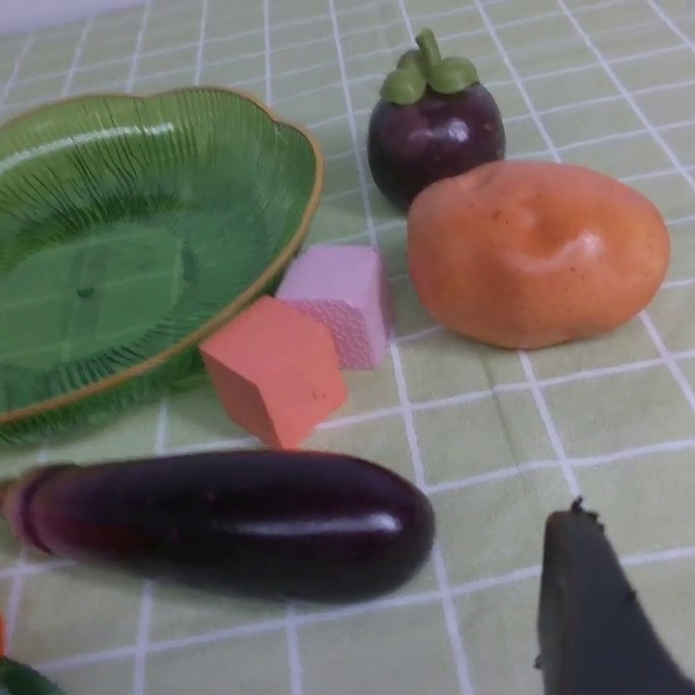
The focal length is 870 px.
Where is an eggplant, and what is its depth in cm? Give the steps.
Position in the image: (248, 522)
Edges: (207, 588), (217, 452)
Apparent size = sqrt((217 - 207)**2 + (588 - 452)**2) = 136 px
Physical size ~ 4.1 cm
Depth = focal length * physical size / apparent size = 870 * 4.1 / 136 = 26.2 cm
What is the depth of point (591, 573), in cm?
9.4
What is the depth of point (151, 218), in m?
0.461
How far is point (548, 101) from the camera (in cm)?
47.0
